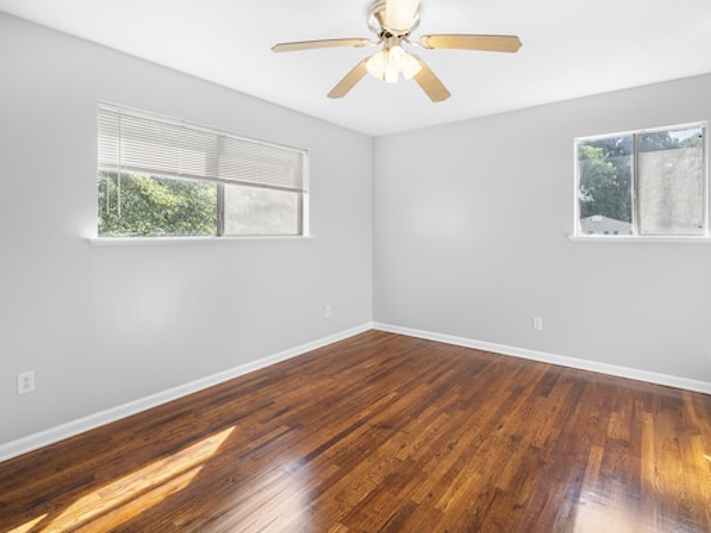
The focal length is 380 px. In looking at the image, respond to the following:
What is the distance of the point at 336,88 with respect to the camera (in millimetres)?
2434

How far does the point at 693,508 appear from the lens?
5.57 feet

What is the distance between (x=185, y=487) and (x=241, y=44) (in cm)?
263

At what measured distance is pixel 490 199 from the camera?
403 cm

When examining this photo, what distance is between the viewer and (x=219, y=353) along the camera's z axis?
3.31 metres

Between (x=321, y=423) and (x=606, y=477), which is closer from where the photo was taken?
(x=606, y=477)

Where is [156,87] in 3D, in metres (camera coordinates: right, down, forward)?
(-1.45, -1.31, 2.86)

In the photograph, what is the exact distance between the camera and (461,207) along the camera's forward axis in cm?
426

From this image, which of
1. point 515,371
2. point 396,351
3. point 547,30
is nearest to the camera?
point 547,30

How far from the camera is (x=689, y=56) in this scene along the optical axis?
260 centimetres

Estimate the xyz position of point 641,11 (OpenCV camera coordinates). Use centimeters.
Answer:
(160, -142, 210)

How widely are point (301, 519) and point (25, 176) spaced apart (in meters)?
2.40

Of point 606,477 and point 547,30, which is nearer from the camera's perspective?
point 606,477

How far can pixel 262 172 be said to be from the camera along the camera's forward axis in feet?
12.1

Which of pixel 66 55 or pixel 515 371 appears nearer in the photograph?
pixel 66 55

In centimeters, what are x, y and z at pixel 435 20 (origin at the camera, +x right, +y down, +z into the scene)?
(47, -143, 222)

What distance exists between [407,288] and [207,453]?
3.03 meters

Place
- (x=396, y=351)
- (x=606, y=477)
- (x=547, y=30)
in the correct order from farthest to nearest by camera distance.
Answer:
(x=396, y=351) → (x=547, y=30) → (x=606, y=477)

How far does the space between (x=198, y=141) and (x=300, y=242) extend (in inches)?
53.6

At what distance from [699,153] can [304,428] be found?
3.67 m

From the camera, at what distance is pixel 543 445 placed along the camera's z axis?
7.36 feet

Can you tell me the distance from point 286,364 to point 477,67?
3.04 metres

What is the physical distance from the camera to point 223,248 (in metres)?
3.33
